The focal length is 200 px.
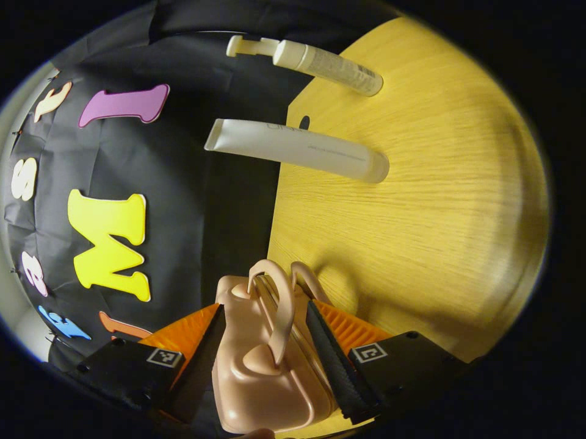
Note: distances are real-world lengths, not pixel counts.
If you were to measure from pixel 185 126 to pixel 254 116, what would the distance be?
178mm

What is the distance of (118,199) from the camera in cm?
34.5

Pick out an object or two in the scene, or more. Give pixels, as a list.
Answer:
- suitcase (268, 360)
- table (427, 201)
- pump bottle (314, 61)
- tube (299, 149)

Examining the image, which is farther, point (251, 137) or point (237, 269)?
point (237, 269)

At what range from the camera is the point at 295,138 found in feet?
0.424

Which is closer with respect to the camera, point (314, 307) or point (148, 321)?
point (314, 307)

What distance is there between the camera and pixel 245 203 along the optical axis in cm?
44.3

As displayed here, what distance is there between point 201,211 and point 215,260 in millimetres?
144

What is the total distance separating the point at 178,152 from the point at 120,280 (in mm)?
443

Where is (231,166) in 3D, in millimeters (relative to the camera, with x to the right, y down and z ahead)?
(-139, -140, 416)

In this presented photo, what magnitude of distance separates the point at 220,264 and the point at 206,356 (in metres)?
0.409

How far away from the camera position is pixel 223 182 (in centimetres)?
41.8

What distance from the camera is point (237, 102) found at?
1.334ft

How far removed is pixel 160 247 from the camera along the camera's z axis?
1.295 feet

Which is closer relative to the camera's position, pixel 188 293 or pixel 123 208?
pixel 123 208

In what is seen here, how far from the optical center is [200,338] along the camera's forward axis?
0.240ft

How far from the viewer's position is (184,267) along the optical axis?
42.2 cm

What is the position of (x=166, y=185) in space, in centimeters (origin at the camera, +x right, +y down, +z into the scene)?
(-29.7, -9.5, 38.0)
